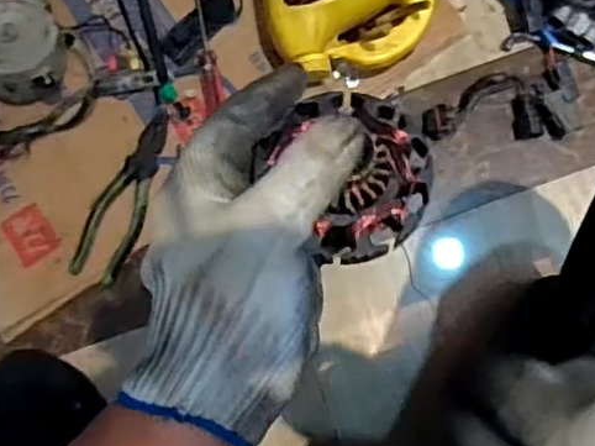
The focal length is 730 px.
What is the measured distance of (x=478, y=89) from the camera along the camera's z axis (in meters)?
0.804

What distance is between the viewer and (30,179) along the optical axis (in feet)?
2.739

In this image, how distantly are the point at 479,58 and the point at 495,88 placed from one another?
0.044 metres

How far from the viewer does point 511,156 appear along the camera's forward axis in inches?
31.92

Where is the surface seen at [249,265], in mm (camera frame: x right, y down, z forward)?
(-17, 15, 261)

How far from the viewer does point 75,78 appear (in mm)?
879

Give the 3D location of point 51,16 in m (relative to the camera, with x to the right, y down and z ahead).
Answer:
(-0.286, -0.238, 0.841)

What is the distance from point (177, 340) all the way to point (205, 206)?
0.173 feet

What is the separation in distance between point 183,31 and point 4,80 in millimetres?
208

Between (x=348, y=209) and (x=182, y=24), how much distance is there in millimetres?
605

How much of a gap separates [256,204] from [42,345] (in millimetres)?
616

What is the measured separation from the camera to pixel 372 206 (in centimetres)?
31.4

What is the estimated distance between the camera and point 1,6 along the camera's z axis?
2.673 feet

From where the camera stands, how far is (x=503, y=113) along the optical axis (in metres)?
0.824

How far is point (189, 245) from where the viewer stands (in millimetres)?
269

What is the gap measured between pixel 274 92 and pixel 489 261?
53.4 cm

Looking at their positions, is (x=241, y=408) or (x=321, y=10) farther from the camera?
(x=321, y=10)

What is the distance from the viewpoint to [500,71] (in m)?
0.844

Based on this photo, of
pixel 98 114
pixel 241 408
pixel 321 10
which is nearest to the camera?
pixel 241 408

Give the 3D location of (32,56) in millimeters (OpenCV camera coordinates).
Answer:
(-296, -186, 810)

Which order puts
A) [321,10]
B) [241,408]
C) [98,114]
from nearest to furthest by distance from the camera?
[241,408], [321,10], [98,114]
